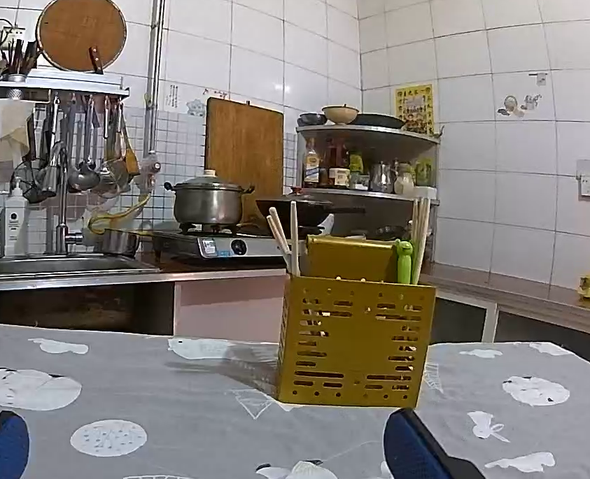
please estimate depth for pixel <131, 456>
Use feet. Just the number.
0.9
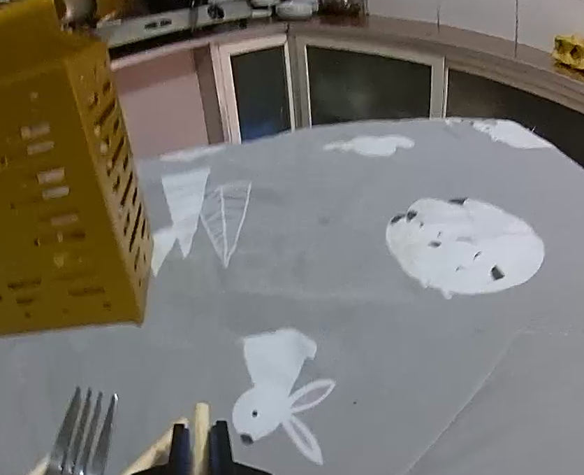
please estimate depth for pixel <307, 104>
Use feet. Just the number.
4.8
